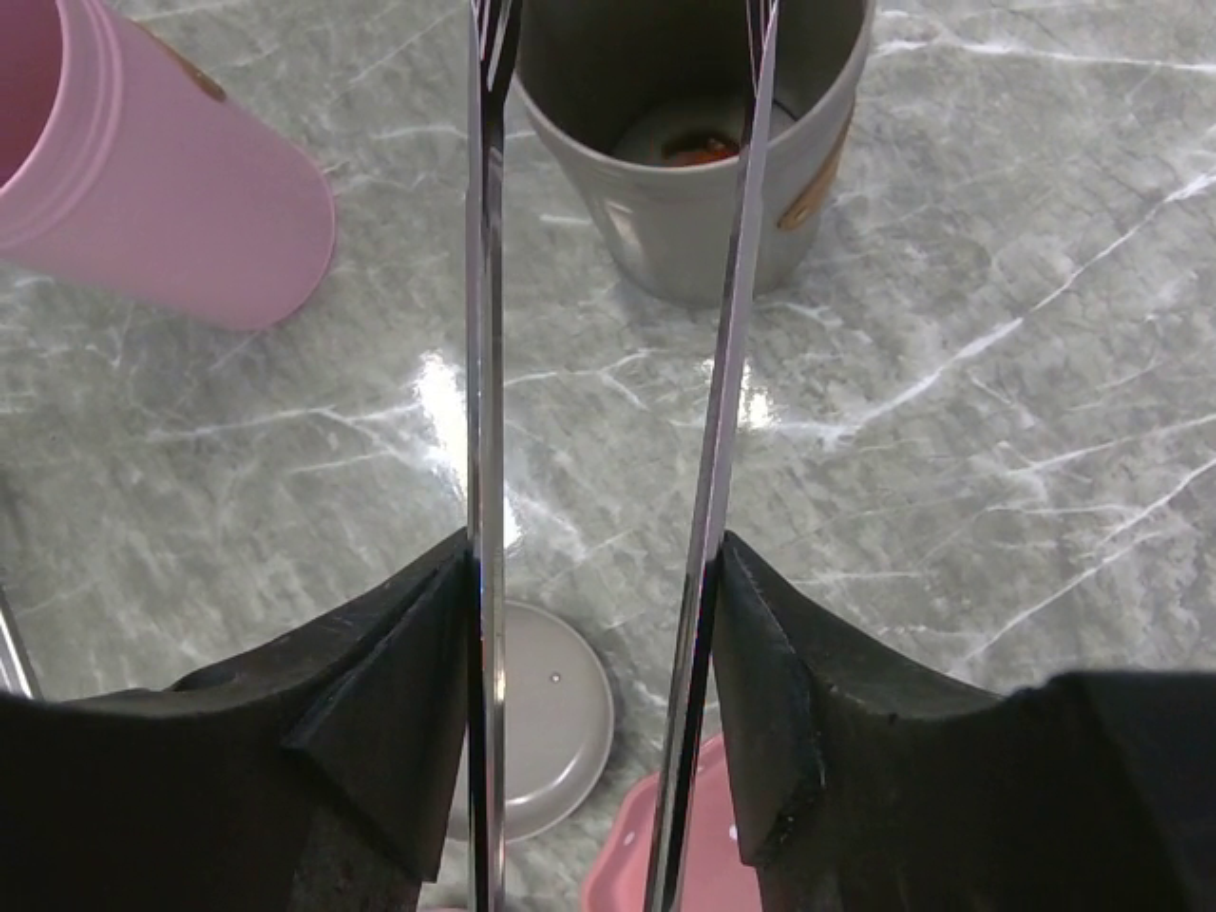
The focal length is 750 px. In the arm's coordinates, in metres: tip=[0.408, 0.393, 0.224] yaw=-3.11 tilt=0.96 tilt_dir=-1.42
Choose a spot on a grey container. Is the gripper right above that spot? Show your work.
Grey container: at (601, 61)
Spot straight below the gripper: (685, 522)
Gap right in the picture ≈ -0.024 m
Gap up in the picture ≈ 0.178 m
Picture right, in the arm's axes = (cos(yaw), sin(yaw)) = (cos(-3.11), sin(-3.11)) = (-1.000, -0.032)
Picture up, in the arm's axes = (-sin(yaw), cos(yaw)) = (0.032, -1.000)
Move = gap right * picture right + gap up * picture up = -0.024 * (-1.000, -0.032) + 0.178 * (0.032, -1.000) = (0.030, -0.177) m
New position = tip + move = (0.408, 0.393) + (0.030, -0.177) = (0.438, 0.216) m
Length of the move = sqrt(0.030^2 + (-0.177)^2) = 0.180 m
Lined up (within 0.02 m)? 0.180 >= 0.02, so no
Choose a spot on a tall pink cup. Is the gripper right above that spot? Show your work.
Tall pink cup: at (145, 190)
Spot straight below the gripper: (685, 522)
Gap right in the picture ≈ -0.190 m
Gap up in the picture ≈ 0.124 m
Picture right, in the arm's axes = (cos(yaw), sin(yaw)) = (cos(-3.11), sin(-3.11)) = (-1.000, -0.032)
Picture up, in the arm's axes = (-sin(yaw), cos(yaw)) = (0.032, -1.000)
Move = gap right * picture right + gap up * picture up = -0.190 * (-1.000, -0.032) + 0.124 * (0.032, -1.000) = (0.194, -0.118) m
New position = tip + move = (0.408, 0.393) + (0.194, -0.118) = (0.602, 0.275) m
Length of the move = sqrt(0.194^2 + (-0.118)^2) = 0.227 m
Lined up (within 0.02 m)? 0.227 >= 0.02, so no
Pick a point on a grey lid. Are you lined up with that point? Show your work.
Grey lid: at (559, 698)
Spot straight below the gripper: (685, 522)
Gap right in the picture ≈ -0.061 m
Gap up in the picture ≈ -0.084 m
Picture right, in the arm's axes = (cos(yaw), sin(yaw)) = (cos(-3.11), sin(-3.11)) = (-1.000, -0.032)
Picture up, in the arm's axes = (-sin(yaw), cos(yaw)) = (0.032, -1.000)
Move = gap right * picture right + gap up * picture up = -0.061 * (-1.000, -0.032) + (-0.084) * (0.032, -1.000) = (0.058, 0.086) m
New position = tip + move = (0.408, 0.393) + (0.058, 0.086) = (0.466, 0.479) m
Length of the move = sqrt(0.058^2 + 0.086^2) = 0.104 m
Lined up (within 0.02 m)? 0.104 >= 0.02, so no
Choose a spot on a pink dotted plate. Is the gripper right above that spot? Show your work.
Pink dotted plate: at (719, 884)
Spot straight below the gripper: (685, 522)
Gap right in the picture ≈ 0.015 m
Gap up in the picture ≈ -0.163 m
Picture right, in the arm's axes = (cos(yaw), sin(yaw)) = (cos(-3.11), sin(-3.11)) = (-1.000, -0.032)
Picture up, in the arm's axes = (-sin(yaw), cos(yaw)) = (0.032, -1.000)
Move = gap right * picture right + gap up * picture up = 0.015 * (-1.000, -0.032) + (-0.163) * (0.032, -1.000) = (-0.020, 0.163) m
New position = tip + move = (0.408, 0.393) + (-0.020, 0.163) = (0.388, 0.556) m
Length of the move = sqrt((-0.020)^2 + 0.163^2) = 0.164 m
Lined up (within 0.02 m)? 0.164 >= 0.02, so no
